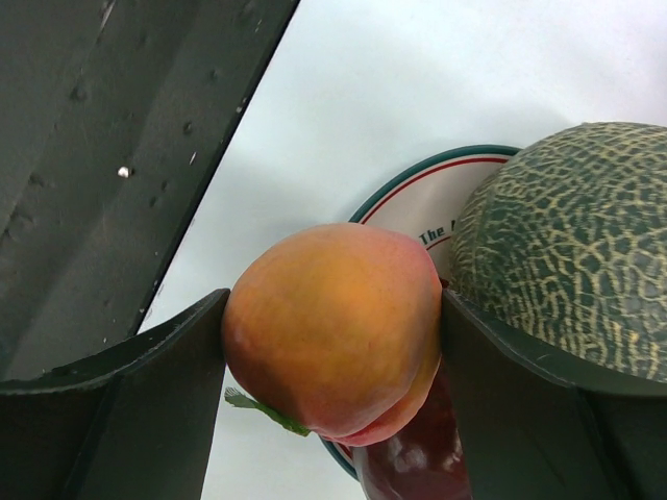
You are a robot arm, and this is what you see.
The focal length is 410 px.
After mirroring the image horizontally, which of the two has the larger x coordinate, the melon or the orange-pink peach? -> the orange-pink peach
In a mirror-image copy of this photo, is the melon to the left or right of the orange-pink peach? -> left
